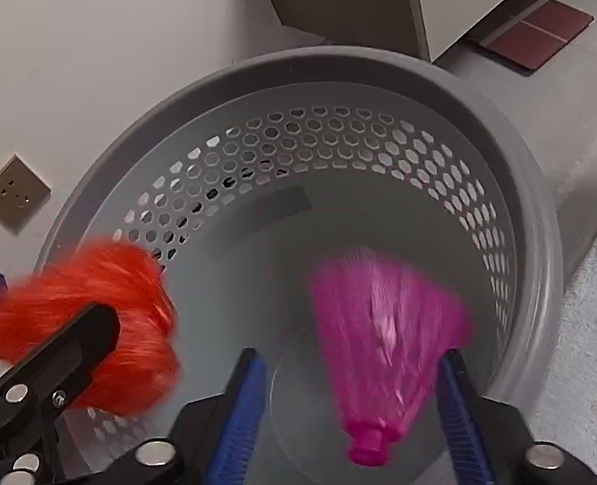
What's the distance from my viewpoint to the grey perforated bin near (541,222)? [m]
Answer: 0.152 m.
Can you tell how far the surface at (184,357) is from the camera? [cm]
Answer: 34.2 cm.
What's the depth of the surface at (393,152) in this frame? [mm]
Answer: 276 mm.
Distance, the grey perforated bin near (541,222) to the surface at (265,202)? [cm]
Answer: 22.2 cm.
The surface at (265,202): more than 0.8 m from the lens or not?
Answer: No.
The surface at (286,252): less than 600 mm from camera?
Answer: Yes.
